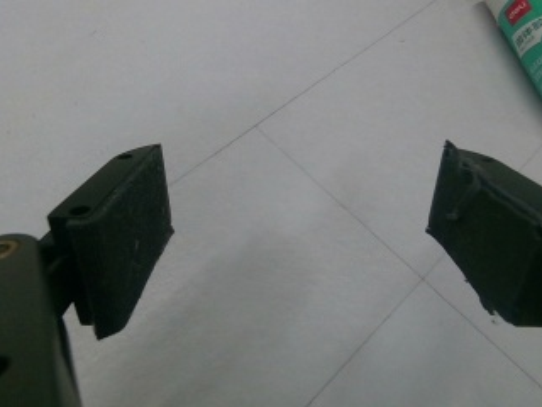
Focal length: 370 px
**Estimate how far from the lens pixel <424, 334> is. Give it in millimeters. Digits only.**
124

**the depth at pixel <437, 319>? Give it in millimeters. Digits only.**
126

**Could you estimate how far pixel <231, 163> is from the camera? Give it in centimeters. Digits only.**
15

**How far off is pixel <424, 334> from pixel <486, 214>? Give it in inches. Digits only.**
2

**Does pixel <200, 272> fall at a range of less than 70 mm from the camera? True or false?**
False.

